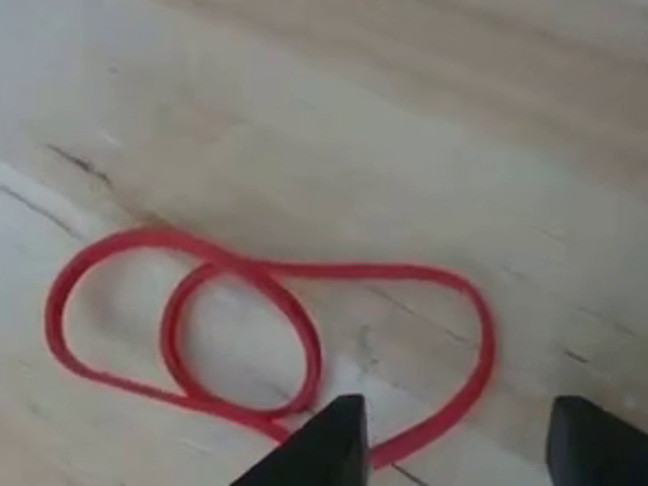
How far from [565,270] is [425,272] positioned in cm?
2.2

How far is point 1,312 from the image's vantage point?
14.7cm

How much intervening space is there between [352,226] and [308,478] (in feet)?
0.181

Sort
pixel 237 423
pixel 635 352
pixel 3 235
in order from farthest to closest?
pixel 3 235 → pixel 237 423 → pixel 635 352

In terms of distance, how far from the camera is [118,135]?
0.146 metres

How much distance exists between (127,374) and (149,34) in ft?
0.218

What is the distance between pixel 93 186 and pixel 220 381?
4.8 centimetres

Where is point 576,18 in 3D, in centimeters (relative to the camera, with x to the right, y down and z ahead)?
(4.1, -3.6, 11.6)

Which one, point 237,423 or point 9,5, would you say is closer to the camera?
point 237,423

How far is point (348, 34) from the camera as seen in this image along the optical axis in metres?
0.131

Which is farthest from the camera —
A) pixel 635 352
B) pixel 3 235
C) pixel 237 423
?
pixel 3 235

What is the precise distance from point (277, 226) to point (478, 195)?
36 mm

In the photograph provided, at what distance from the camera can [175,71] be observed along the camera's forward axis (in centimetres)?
14.4

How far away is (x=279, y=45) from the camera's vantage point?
0.446 feet

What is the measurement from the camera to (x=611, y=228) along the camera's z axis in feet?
0.349

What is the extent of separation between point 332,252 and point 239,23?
0.049 metres

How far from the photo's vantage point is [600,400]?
0.102 m

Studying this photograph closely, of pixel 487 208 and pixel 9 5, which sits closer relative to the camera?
pixel 487 208

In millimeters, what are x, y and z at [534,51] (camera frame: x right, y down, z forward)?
(35, -31, 117)

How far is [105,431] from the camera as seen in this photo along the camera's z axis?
0.435 feet

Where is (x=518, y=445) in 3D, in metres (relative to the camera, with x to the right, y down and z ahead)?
(0.030, 0.031, 0.105)

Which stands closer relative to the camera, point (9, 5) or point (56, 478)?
point (56, 478)

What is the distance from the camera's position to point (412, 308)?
11.6 centimetres
